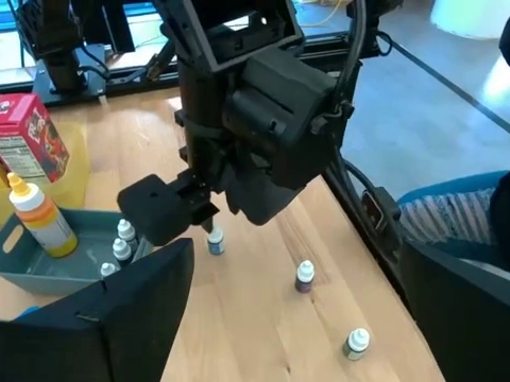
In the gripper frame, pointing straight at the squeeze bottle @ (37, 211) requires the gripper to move down.
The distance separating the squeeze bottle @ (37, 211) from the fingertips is 13.7 inches.
